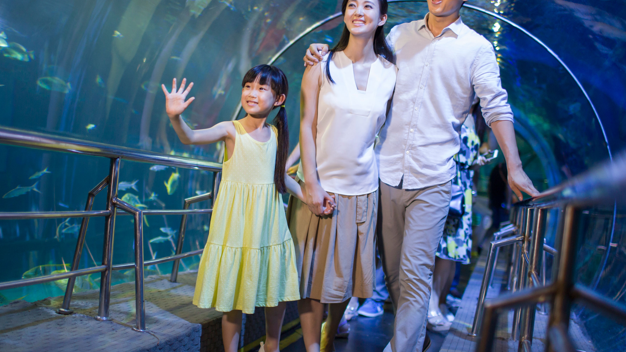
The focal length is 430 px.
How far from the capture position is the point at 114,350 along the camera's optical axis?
1742 mm

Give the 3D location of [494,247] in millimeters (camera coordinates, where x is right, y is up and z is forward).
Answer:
(1306, -516, 3171)

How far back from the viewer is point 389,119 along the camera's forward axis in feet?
7.97

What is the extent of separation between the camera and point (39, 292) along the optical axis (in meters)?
6.20

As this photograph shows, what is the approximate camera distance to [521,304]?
741 mm

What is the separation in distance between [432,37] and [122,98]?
18.1ft

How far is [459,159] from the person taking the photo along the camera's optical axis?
3.48 m

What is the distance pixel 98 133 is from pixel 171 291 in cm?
467

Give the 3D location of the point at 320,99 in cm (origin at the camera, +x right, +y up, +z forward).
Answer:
(4, 41, 228)

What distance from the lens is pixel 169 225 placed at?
12.0m

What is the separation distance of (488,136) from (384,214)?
2564 mm

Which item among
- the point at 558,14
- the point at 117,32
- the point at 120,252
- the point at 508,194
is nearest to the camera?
the point at 558,14

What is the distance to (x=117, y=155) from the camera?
2118 mm

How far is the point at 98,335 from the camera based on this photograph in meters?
1.89

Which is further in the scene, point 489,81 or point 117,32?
point 117,32

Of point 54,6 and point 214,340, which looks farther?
point 54,6

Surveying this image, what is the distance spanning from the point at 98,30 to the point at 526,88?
24.1 ft

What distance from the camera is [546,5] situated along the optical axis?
4.88 m

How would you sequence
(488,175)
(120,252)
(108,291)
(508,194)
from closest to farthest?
(108,291)
(508,194)
(120,252)
(488,175)

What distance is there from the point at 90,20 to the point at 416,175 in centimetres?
568

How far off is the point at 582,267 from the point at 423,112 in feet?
13.4

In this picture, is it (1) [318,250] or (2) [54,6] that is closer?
(1) [318,250]

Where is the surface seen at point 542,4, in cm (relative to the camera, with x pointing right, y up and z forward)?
(255, 192, 491)
